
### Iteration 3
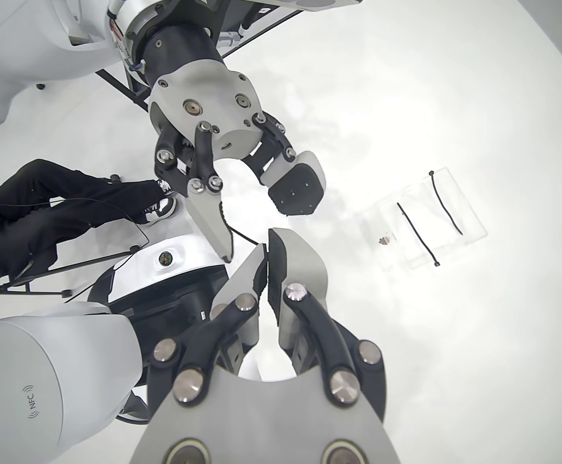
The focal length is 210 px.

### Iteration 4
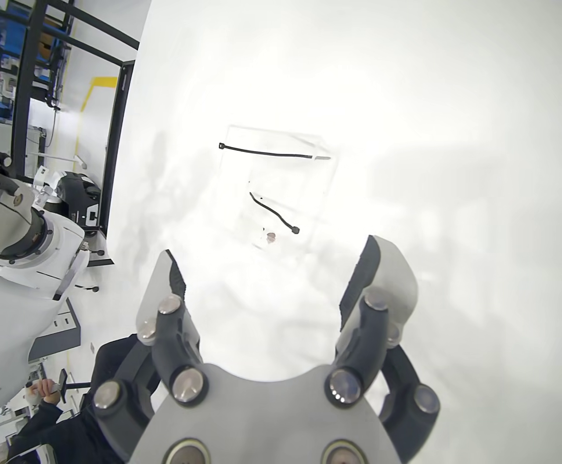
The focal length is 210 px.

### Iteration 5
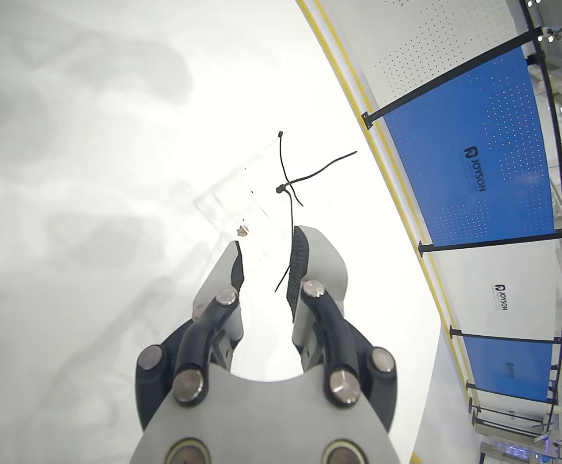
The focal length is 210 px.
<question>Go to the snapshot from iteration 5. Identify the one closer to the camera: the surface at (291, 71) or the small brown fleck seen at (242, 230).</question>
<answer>The small brown fleck seen at (242, 230).</answer>
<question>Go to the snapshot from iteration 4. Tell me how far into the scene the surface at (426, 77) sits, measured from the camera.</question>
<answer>0.139 m.</answer>
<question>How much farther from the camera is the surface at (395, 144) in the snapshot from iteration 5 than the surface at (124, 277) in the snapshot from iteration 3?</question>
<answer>1.163 m.</answer>
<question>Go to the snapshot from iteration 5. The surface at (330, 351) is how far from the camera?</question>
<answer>0.064 m.</answer>
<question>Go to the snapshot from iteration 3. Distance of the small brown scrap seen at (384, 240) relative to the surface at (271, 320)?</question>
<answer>0.204 m.</answer>
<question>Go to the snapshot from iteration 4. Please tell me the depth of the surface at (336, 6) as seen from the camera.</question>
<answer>0.172 m.</answer>
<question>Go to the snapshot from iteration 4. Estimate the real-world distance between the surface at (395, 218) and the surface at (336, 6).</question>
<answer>0.194 m.</answer>
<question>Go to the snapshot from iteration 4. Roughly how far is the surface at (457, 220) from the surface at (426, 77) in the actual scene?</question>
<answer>0.104 m.</answer>
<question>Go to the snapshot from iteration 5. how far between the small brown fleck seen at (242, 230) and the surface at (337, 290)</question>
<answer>0.148 m.</answer>
